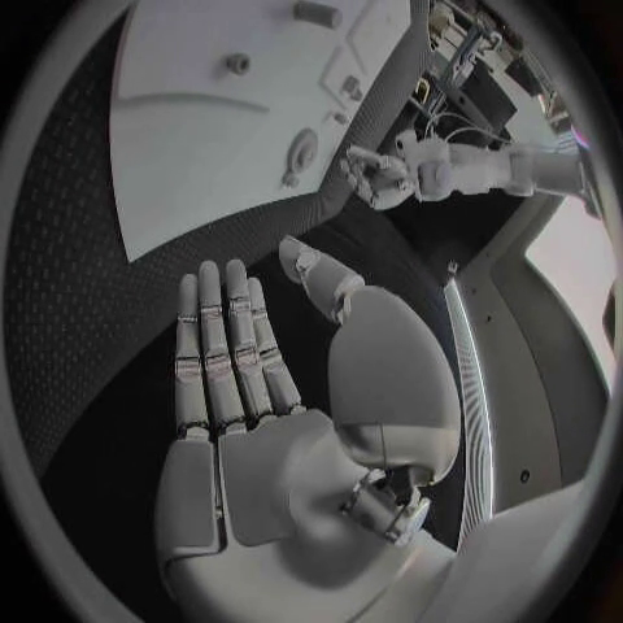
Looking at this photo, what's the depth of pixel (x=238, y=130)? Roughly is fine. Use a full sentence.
The estimated depth of pixel (x=238, y=130) from the camera is 12cm.

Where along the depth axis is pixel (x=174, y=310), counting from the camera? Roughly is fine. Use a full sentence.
The estimated depth of pixel (x=174, y=310) from the camera is 22cm.

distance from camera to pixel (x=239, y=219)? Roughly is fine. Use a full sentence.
Looking through the camera, pixel (x=239, y=219) is about 23cm away.

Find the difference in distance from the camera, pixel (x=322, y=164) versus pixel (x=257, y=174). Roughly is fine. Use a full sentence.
Compared with pixel (x=257, y=174), pixel (x=322, y=164) is farther from the lens by 12cm.

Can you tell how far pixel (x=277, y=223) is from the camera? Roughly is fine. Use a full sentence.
In camera coordinates, pixel (x=277, y=223) has a depth of 34cm.

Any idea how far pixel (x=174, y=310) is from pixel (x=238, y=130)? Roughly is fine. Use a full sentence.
The distance separating pixel (x=174, y=310) and pixel (x=238, y=130) is roughly 21cm.

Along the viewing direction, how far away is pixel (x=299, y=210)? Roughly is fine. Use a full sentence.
Pixel (x=299, y=210) sits 39cm from the camera.

